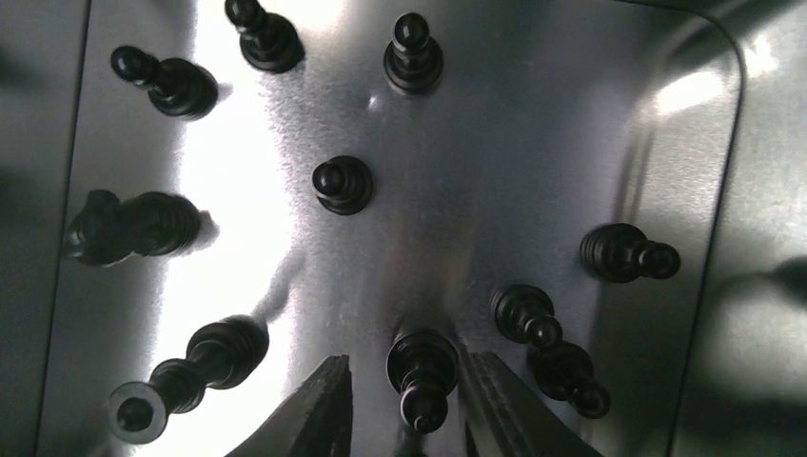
<question>Please report the distance between the lens and the tiny black pawn near <620, 254>. Report lengths in inches.</question>
<answer>3.9 inches</answer>
<question>Give me the width of the tiny black pawn near <620, 254>, please. Report lengths in inches.</question>
<answer>0.6 inches</answer>
